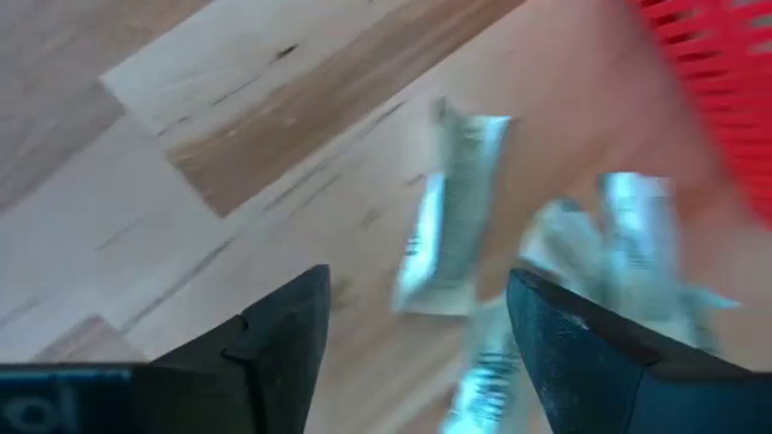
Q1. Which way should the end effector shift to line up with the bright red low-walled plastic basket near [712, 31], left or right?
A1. right

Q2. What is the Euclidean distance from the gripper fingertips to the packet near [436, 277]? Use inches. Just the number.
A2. 0.5

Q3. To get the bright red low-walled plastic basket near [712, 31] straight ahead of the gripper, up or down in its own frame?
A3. up

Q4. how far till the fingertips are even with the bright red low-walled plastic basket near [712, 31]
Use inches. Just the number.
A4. 0.9

